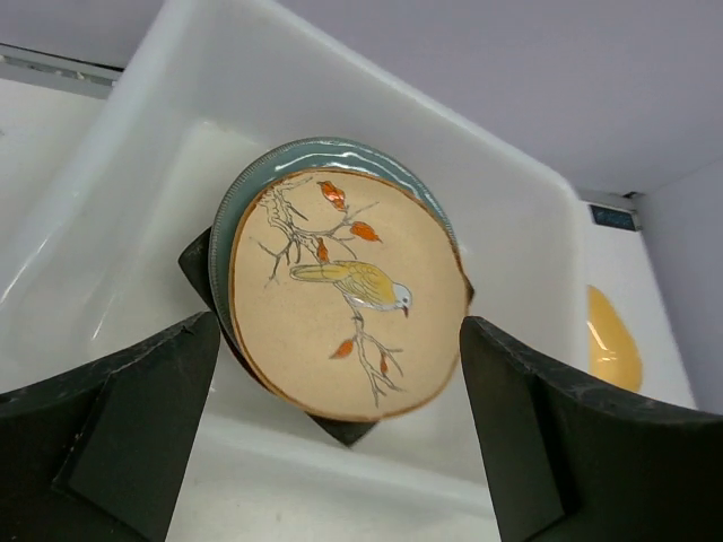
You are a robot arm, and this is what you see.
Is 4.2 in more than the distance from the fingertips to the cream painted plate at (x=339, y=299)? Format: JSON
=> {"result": false}
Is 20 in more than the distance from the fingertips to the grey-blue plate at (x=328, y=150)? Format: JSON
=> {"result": true}
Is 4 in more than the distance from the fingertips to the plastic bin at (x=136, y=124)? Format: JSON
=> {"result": false}
